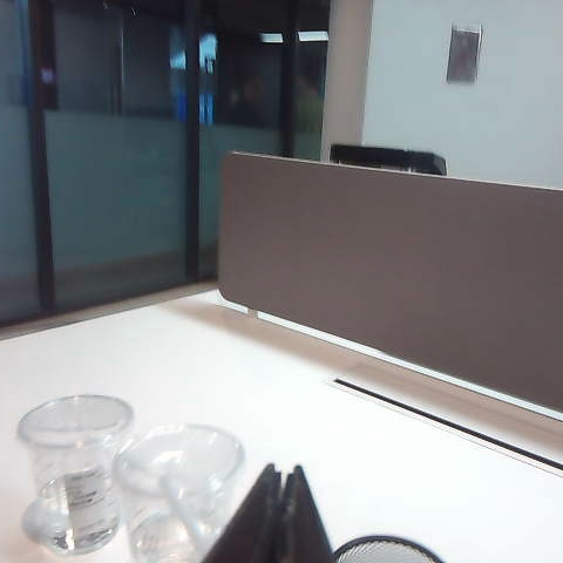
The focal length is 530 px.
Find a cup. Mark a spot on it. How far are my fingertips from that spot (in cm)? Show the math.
Where the fingertips would meet: pixel (285, 487), depth ≈ 9.6 cm
Cup: pixel (176, 474), depth ≈ 39.2 cm
Forward = object depth − fingertip depth = 39.2 − 9.6 = 29.6 cm
Right of the fingertips ≈ -10.7 cm
Down from the fingertips ≈ 10.5 cm
Straight-line distance = √(forward² + right² + down²) = √(29.6² + (-10.7)² + 10.5²) = 33.2 cm
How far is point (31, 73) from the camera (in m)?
2.742
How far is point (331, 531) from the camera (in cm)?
55.3
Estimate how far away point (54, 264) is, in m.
3.079
